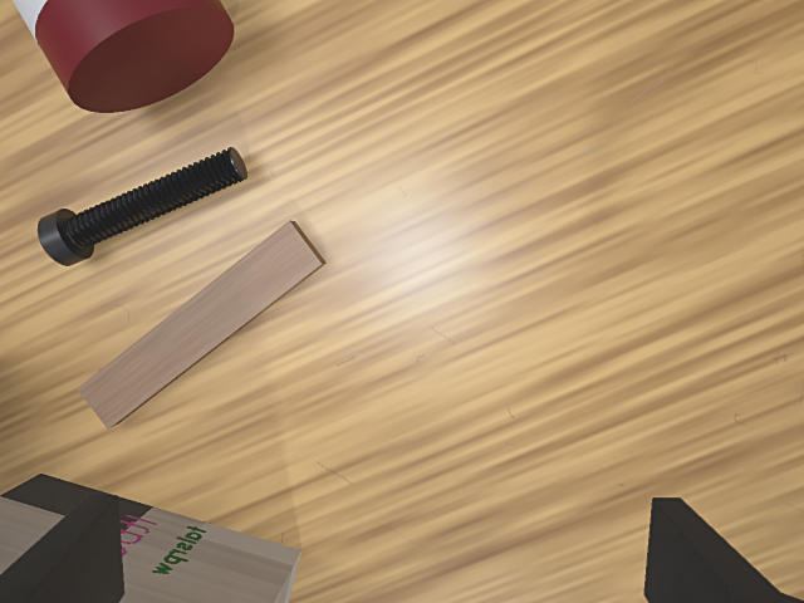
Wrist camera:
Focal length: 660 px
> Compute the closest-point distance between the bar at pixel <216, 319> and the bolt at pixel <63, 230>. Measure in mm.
~16 mm
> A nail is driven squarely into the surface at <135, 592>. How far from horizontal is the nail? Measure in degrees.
~0°
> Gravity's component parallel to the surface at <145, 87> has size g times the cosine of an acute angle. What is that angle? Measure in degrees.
~0°
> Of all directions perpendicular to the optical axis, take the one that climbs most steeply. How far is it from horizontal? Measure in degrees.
~8°
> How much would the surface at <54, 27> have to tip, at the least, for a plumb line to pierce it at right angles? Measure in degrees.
~29°
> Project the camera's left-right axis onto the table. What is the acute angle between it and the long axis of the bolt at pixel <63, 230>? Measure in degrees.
~22°
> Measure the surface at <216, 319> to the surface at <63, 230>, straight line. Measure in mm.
~48 mm
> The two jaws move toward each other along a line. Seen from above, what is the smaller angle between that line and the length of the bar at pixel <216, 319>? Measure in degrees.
~38°
